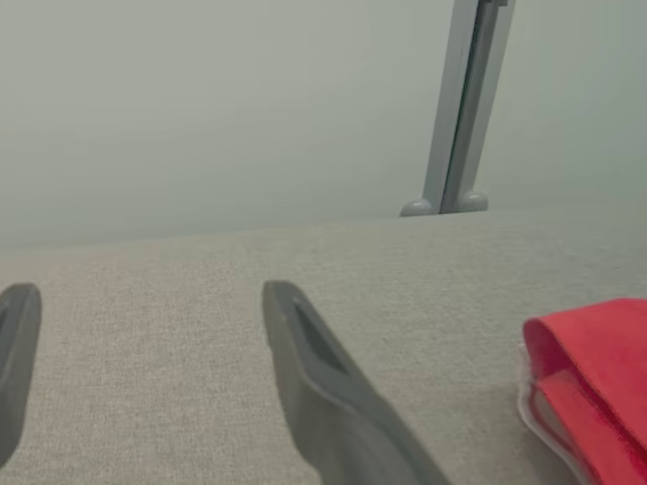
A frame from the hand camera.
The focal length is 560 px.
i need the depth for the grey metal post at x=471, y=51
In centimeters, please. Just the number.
73.8
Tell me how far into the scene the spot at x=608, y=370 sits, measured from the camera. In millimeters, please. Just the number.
226
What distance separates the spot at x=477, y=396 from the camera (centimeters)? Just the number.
27.6
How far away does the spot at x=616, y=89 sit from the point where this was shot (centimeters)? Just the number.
80.3
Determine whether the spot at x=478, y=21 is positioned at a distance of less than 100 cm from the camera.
yes
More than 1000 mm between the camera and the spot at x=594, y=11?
no
